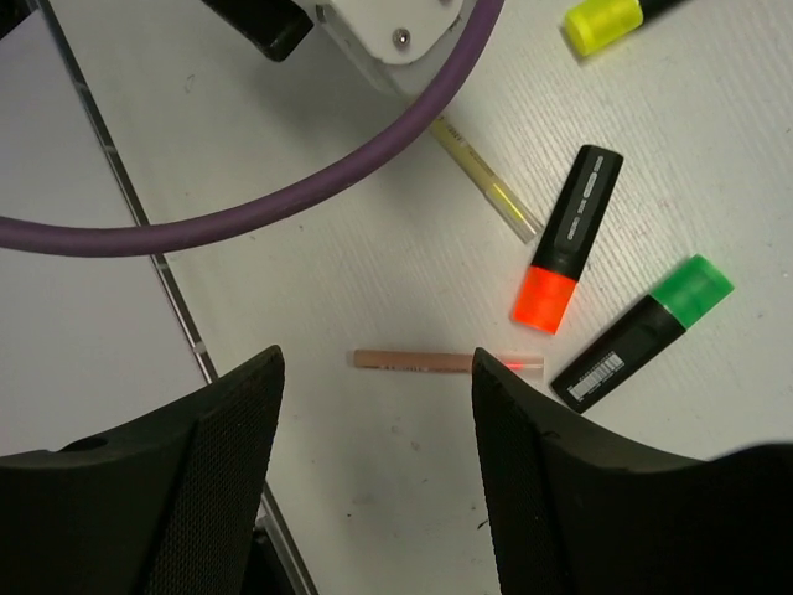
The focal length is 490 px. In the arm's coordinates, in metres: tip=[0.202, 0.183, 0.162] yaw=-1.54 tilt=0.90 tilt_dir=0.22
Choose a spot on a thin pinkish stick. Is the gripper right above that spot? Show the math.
Thin pinkish stick: at (415, 361)
Going straight down, the gripper lands at: (443, 331)
Gap right in the image ~ -0.017 m
Gap up in the image ~ -0.018 m
Image right, in the arm's axes = (cos(yaw), sin(yaw)) = (cos(-1.54), sin(-1.54)) = (0.031, -1.000)
Image up, in the arm's axes = (-sin(yaw), cos(yaw)) = (1.000, 0.031)
Move = gap right * image right + gap up * image up = -0.017 * (0.031, -1.000) + (-0.018) * (1.000, 0.031) = (-0.019, 0.016) m
Goal = tip + move = (0.202, 0.183) + (-0.019, 0.016) = (0.183, 0.199) m
Length of the move = sqrt((-0.019)**2 + 0.016**2) = 0.025 m
Lined up (within 0.02 m)? 0.025 >= 0.02, so no
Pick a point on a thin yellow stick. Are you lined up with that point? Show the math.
Thin yellow stick: at (483, 181)
Going straight down, the gripper lands at: (443, 331)
Gap right in the image ~ 0.024 m
Gap up in the image ~ 0.088 m
Image right, in the arm's axes = (cos(yaw), sin(yaw)) = (cos(-1.54), sin(-1.54)) = (0.031, -1.000)
Image up, in the arm's axes = (-sin(yaw), cos(yaw)) = (1.000, 0.031)
Move = gap right * image right + gap up * image up = 0.024 * (0.031, -1.000) + 0.088 * (1.000, 0.031) = (0.089, -0.021) m
Goal = tip + move = (0.202, 0.183) + (0.089, -0.021) = (0.291, 0.162) m
Length of the move = sqrt(0.089**2 + (-0.021)**2) = 0.091 m
Lined up (within 0.02 m)? 0.091 >= 0.02, so no
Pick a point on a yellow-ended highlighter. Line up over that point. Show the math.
Yellow-ended highlighter: at (606, 19)
Going straight down, the gripper lands at: (443, 331)
Gap right in the image ~ 0.088 m
Gap up in the image ~ 0.169 m
Image right, in the arm's axes = (cos(yaw), sin(yaw)) = (cos(-1.54), sin(-1.54)) = (0.031, -1.000)
Image up, in the arm's axes = (-sin(yaw), cos(yaw)) = (1.000, 0.031)
Move = gap right * image right + gap up * image up = 0.088 * (0.031, -1.000) + 0.169 * (1.000, 0.031) = (0.172, -0.083) m
Goal = tip + move = (0.202, 0.183) + (0.172, -0.083) = (0.374, 0.100) m
Length of the move = sqrt(0.172**2 + (-0.083)**2) = 0.191 m
Lined up already (within 0.02 m)? 0.191 >= 0.02, so no
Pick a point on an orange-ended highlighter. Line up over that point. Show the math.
Orange-ended highlighter: at (566, 236)
Going straight down, the gripper lands at: (443, 331)
Gap right in the image ~ 0.070 m
Gap up in the image ~ 0.055 m
Image right, in the arm's axes = (cos(yaw), sin(yaw)) = (cos(-1.54), sin(-1.54)) = (0.031, -1.000)
Image up, in the arm's axes = (-sin(yaw), cos(yaw)) = (1.000, 0.031)
Move = gap right * image right + gap up * image up = 0.070 * (0.031, -1.000) + 0.055 * (1.000, 0.031) = (0.057, -0.068) m
Goal = tip + move = (0.202, 0.183) + (0.057, -0.068) = (0.259, 0.115) m
Length of the move = sqrt(0.057**2 + (-0.068)**2) = 0.089 m
Lined up already (within 0.02 m)? 0.089 >= 0.02, so no
